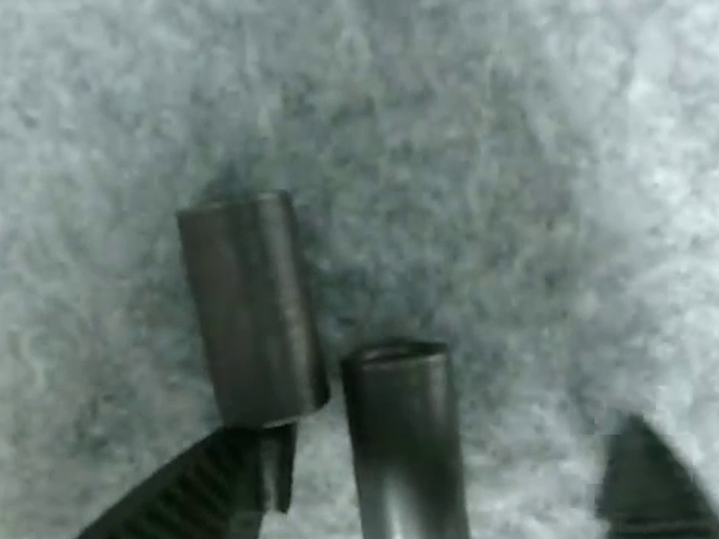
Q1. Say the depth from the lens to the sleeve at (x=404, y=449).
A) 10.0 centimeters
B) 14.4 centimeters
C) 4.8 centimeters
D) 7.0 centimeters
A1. A)

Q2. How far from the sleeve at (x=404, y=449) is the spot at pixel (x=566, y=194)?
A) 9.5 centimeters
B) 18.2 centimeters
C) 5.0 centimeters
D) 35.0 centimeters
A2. C)

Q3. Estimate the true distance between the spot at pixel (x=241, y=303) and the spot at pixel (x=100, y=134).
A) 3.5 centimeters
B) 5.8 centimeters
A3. A)

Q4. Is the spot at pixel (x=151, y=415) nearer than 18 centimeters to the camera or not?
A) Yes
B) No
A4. A)

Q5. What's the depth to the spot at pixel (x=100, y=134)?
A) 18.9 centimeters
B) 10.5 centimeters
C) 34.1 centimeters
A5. B)

